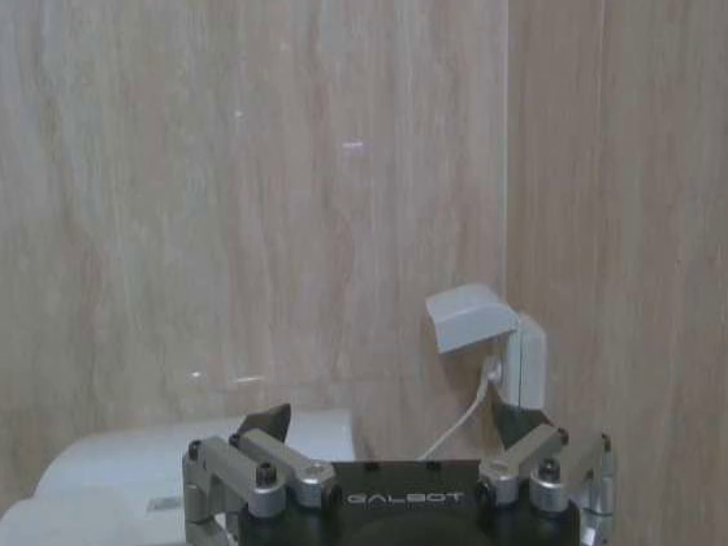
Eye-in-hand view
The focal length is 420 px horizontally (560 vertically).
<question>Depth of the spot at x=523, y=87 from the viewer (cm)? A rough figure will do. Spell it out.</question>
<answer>Sixty-two centimetres.</answer>
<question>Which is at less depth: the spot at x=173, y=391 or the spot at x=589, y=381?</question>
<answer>The spot at x=589, y=381.</answer>
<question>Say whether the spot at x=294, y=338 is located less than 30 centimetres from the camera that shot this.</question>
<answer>No.</answer>
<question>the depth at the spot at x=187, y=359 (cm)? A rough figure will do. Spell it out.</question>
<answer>Seventy centimetres.</answer>
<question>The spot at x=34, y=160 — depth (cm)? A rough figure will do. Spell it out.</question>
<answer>Sixty-six centimetres.</answer>
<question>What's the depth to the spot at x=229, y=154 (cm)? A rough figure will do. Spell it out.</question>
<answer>Sixty-six centimetres.</answer>
